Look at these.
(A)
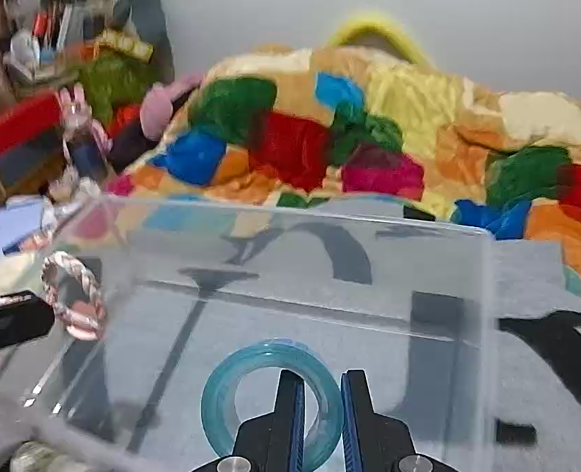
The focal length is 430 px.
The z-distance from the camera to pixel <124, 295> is 305 mm.
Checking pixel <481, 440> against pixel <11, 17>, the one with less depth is pixel <481, 440>.
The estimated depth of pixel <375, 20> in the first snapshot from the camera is 1449 mm.
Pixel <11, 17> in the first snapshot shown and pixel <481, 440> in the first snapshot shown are 2261 mm apart.
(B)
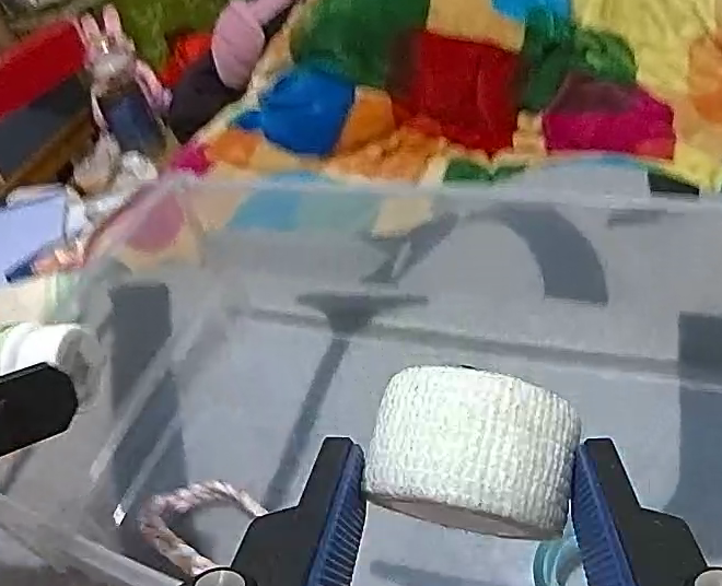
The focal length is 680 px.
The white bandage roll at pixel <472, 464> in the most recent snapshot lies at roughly 109 mm from the camera.
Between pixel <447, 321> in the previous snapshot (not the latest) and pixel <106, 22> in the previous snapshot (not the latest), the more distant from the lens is pixel <106, 22> in the previous snapshot (not the latest).
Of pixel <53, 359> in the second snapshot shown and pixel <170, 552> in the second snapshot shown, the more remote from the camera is pixel <170, 552> in the second snapshot shown.
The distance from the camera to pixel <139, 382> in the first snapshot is 244 mm.
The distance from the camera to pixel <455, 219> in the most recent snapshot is 234 mm.
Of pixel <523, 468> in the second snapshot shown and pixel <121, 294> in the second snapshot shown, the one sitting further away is pixel <121, 294> in the second snapshot shown.
